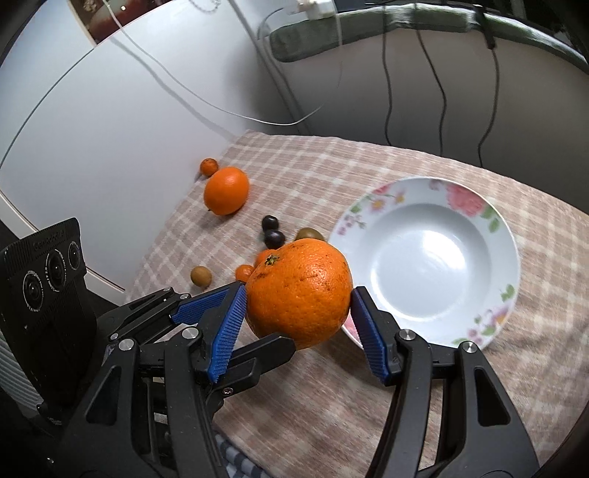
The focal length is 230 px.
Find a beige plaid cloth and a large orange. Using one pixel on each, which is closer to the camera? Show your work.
Beige plaid cloth: pixel (313, 417), depth ≈ 14.6 cm
Large orange: pixel (299, 291), depth ≈ 10.6 cm
Depths: 10.6 < 14.6
Closer to the camera: large orange
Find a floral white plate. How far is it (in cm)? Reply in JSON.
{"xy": [434, 256], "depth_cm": 18.4}
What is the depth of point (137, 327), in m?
0.111
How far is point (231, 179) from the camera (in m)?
0.309
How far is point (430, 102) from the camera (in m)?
0.296
